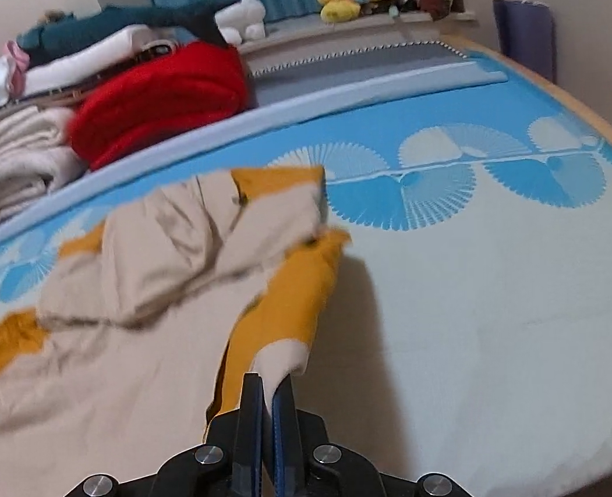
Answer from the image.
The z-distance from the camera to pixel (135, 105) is 90 centimetres.
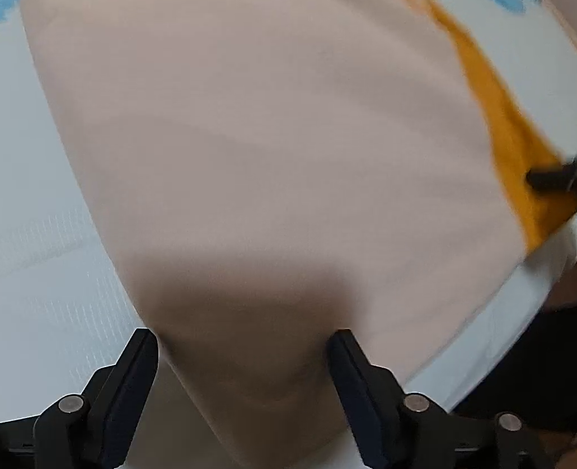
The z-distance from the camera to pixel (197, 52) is 13 centimetres.
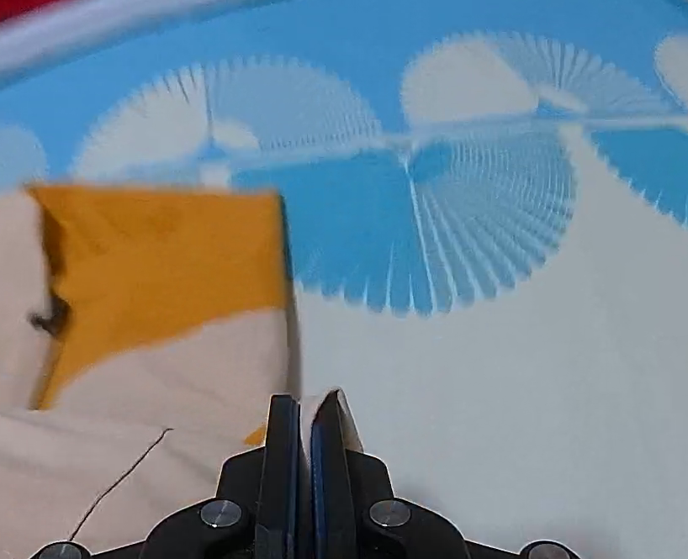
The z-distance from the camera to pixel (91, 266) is 33 centimetres.
